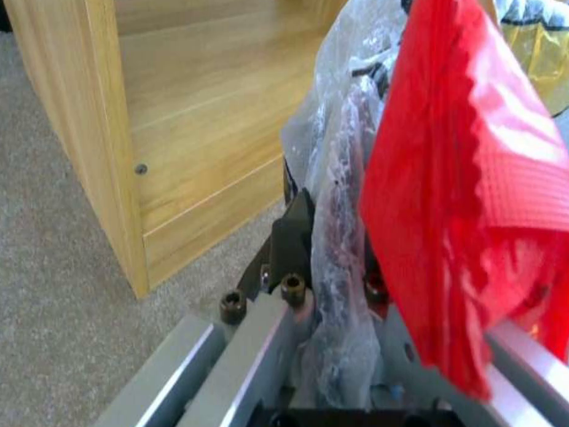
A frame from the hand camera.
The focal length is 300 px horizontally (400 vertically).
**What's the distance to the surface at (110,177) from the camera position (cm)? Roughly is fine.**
27 centimeters from the camera.

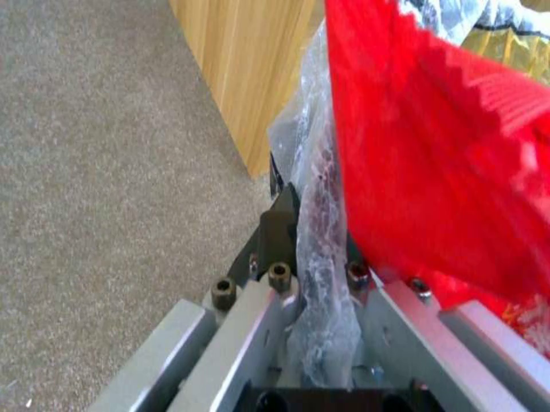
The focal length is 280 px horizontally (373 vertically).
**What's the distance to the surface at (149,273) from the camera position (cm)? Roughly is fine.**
35 centimeters from the camera.

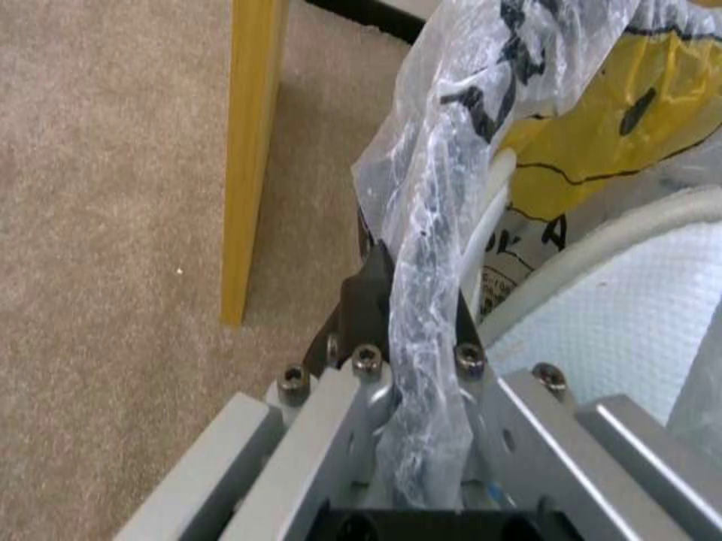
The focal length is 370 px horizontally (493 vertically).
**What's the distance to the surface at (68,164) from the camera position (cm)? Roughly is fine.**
47 centimeters from the camera.

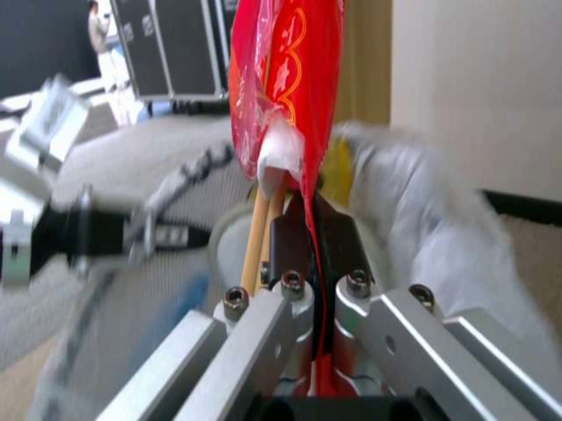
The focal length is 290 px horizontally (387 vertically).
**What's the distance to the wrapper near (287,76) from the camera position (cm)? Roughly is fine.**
14 centimeters from the camera.

